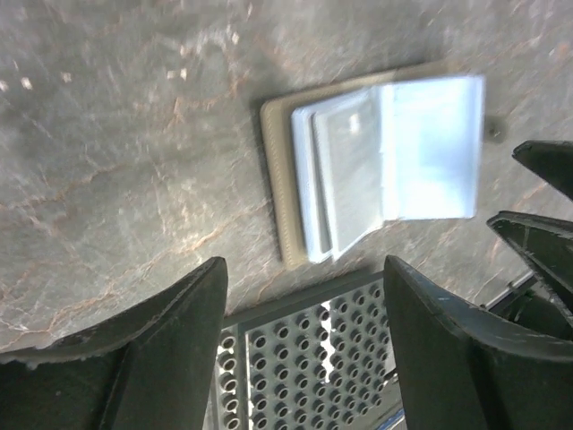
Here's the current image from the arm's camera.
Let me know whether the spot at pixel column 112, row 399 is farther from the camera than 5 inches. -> No.
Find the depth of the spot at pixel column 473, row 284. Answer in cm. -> About 40.8 centimeters from the camera.
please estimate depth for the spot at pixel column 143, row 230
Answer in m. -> The spot at pixel column 143, row 230 sits about 0.193 meters away.
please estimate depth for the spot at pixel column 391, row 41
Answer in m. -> Around 0.242 meters.
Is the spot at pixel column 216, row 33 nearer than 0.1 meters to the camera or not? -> No.
